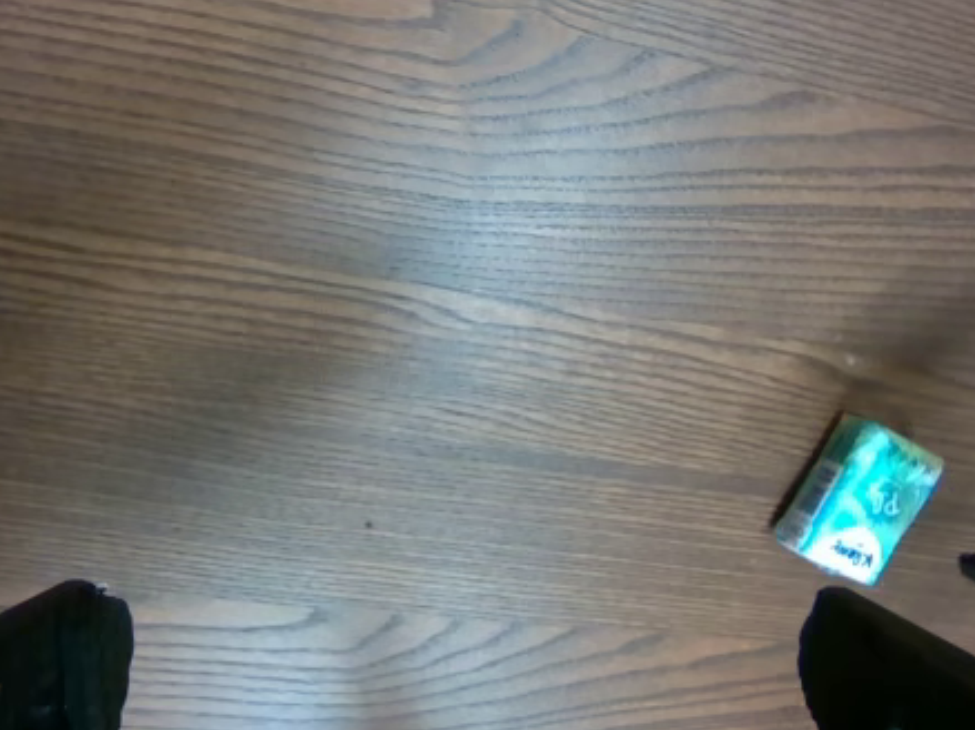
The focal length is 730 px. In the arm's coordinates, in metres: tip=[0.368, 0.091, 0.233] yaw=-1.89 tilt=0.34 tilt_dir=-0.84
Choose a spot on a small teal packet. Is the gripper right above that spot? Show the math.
Small teal packet: pixel (869, 481)
Going straight down, the gripper lands at: (367, 348)
Error right in the picture ≈ 0.242 m
Error up in the picture ≈ -0.066 m
Picture right, in the arm's axes = (cos(yaw), sin(yaw)) = (cos(-1.89), sin(-1.89)) = (-0.314, -0.949)
Picture up, in the arm's axes = (-sin(yaw), cos(yaw)) = (0.949, -0.314)
Move = error right × picture right + error up × picture up = 0.242 × (-0.314, -0.949) + (-0.066) × (0.949, -0.314) = (-0.139, -0.209) m
Target = tip + move = (0.368, 0.091) + (-0.139, -0.209) = (0.229, -0.118) m
Length of the move = √((-0.139)² + (-0.209)²) = 0.251 m
Lined up (within 0.02 m)? 0.251 ≥ 0.02, so no
